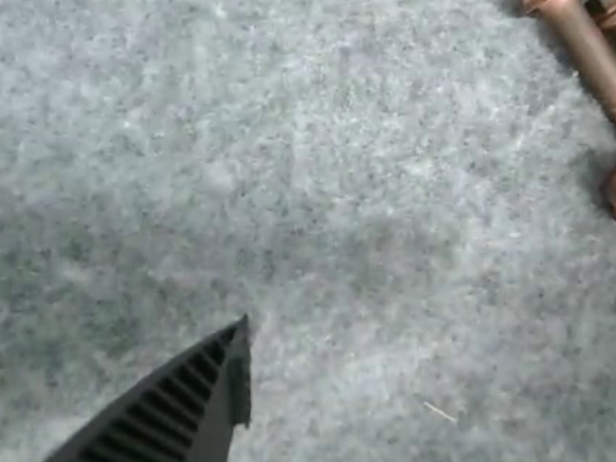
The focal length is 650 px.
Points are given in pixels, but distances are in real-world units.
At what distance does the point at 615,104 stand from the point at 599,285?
0.171 feet

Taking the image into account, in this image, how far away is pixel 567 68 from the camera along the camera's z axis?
19.5cm

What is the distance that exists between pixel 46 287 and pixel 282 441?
2.57 inches

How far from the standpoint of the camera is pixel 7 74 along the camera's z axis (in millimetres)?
155

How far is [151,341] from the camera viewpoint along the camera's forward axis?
0.492ft

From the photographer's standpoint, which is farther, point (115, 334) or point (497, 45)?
point (497, 45)

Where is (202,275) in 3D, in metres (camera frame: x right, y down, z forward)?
(-0.026, 0.011, 0.156)

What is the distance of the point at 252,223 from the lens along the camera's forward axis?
0.162 metres

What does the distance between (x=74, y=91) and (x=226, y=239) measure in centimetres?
5.2

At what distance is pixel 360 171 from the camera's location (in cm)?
17.2

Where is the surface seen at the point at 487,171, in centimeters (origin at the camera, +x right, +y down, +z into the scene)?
(4.9, -1.6, 18.1)

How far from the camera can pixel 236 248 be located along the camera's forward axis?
16.0cm

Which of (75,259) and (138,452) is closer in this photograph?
(138,452)

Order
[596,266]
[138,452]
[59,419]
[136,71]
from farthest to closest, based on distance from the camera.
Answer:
[596,266] → [136,71] → [59,419] → [138,452]

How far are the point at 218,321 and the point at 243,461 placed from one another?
3.3 cm

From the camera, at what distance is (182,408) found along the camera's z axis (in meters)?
0.103

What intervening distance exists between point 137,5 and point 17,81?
3.6 centimetres

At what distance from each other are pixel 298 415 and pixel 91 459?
0.072 meters

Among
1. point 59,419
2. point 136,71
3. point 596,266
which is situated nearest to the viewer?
point 59,419

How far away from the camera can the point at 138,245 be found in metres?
0.154

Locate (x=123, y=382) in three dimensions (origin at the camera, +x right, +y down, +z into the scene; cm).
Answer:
(-4.2, 3.4, 14.7)

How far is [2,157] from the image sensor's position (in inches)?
5.91
